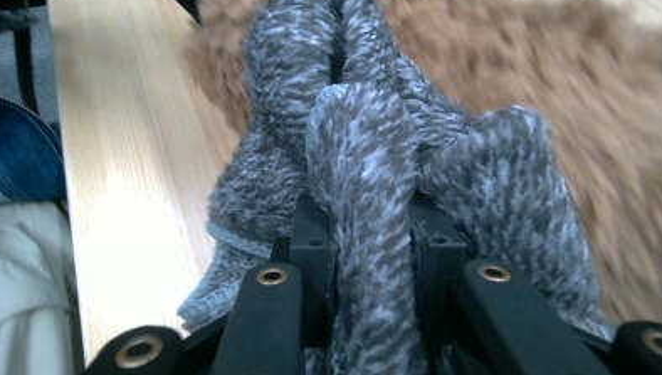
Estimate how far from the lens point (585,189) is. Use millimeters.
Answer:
219 millimeters
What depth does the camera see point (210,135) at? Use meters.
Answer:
0.232 meters
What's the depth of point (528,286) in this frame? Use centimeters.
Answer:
6.3 centimeters
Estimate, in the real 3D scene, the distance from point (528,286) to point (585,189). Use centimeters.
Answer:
19.6 centimeters
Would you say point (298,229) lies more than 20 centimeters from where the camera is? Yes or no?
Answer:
No
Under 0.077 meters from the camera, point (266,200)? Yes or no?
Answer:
No
